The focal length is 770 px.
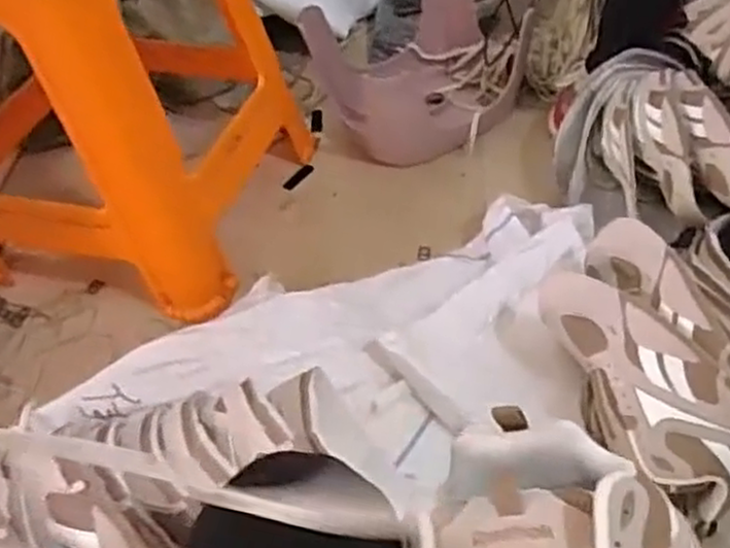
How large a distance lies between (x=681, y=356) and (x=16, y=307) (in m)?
0.799

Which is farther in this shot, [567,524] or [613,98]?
[613,98]

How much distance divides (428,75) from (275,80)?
10.94 inches

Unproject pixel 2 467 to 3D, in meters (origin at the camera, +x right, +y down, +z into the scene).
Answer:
(-0.265, 0.142, 0.611)

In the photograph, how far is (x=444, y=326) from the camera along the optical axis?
83.0 centimetres

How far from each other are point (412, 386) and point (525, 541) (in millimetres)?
448

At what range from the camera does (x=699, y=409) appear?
64.1 centimetres

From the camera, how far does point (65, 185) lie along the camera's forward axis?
1350 millimetres

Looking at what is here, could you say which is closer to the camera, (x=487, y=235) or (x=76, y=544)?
(x=76, y=544)

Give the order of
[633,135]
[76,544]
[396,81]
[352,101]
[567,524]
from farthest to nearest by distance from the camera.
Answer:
[352,101] → [396,81] → [633,135] → [76,544] → [567,524]

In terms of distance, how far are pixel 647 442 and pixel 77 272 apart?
2.815ft

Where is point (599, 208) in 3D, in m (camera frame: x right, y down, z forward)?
(0.312, -0.086, 0.988)

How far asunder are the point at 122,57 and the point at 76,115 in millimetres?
78

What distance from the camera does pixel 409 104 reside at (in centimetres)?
102.0

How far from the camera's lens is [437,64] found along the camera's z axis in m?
1.209

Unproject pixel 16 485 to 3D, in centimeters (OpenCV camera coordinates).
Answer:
(-25.0, 15.3, 60.0)

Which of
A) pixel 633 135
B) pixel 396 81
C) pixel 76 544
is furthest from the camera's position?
pixel 396 81

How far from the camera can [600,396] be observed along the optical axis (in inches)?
28.47

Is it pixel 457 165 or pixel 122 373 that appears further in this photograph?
pixel 457 165

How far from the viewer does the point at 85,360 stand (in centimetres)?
101.9

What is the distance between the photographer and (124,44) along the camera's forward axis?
838mm

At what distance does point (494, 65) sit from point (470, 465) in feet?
2.854

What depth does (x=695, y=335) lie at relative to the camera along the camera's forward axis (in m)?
0.660
